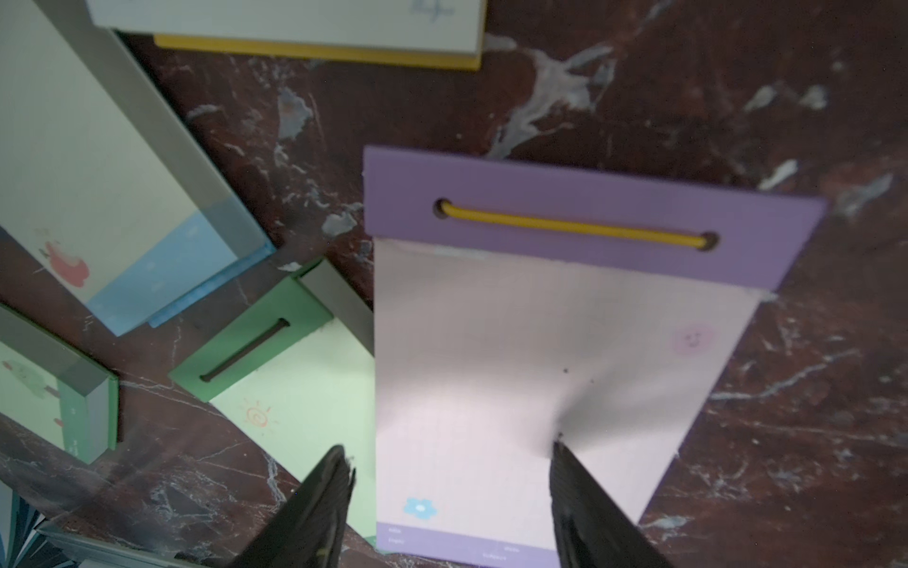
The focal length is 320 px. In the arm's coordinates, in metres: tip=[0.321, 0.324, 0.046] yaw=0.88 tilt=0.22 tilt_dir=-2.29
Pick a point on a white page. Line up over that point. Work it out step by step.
White page: at (509, 340)
Spot straight below the gripper: (454, 434)
Error right in the image: about 0.014 m
Error up in the image: about 0.036 m
Image right, in the arm's axes = (cos(yaw), sin(yaw)) = (cos(0.88), sin(0.88)) = (0.637, 0.771)
Image up, in the arm's axes = (-sin(yaw), cos(yaw)) = (-0.771, 0.637)
Move = error right * image right + error up * image up = 0.014 * (0.637, 0.771) + 0.036 * (-0.771, 0.637) = (-0.019, 0.034) m
Target = tip + move = (0.321, 0.324) + (-0.019, 0.034) = (0.302, 0.358) m
Distance to move = sqrt((-0.019)^2 + 0.034^2) = 0.039 m
Lined up before the move (within 0.02 m)? 0.039 >= 0.02, so no
